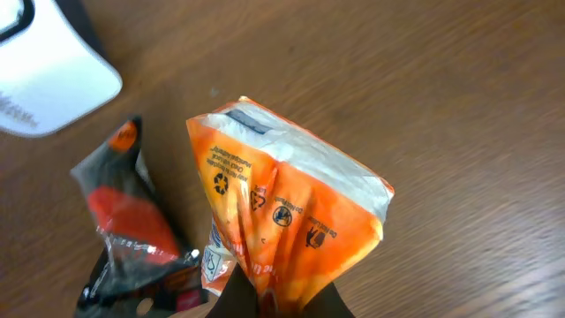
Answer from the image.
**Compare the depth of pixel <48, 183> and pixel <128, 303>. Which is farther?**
It would be pixel <48, 183>.

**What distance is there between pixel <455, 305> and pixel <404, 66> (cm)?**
approx 16.0 centimeters

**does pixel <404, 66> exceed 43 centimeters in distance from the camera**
no

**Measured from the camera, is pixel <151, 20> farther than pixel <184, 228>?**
yes

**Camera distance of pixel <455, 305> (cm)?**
Looks like 17.2 centimeters.

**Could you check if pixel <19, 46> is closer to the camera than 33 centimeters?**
yes

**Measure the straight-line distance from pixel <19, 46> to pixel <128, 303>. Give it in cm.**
I get 17.1 centimeters.

